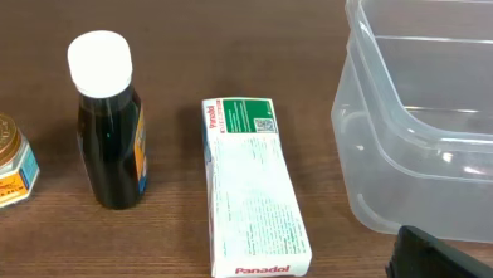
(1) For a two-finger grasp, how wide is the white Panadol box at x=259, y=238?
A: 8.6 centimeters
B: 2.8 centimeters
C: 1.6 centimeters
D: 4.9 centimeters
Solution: D
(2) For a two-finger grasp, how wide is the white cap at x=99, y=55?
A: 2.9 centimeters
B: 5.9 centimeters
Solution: A
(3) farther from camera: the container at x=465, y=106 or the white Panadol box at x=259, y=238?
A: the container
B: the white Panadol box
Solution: A
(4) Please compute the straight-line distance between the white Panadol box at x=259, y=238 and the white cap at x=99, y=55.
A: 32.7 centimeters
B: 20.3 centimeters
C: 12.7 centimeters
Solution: C
